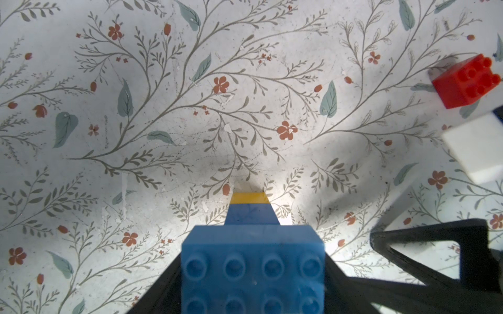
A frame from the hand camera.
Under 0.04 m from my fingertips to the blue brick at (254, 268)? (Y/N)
Y

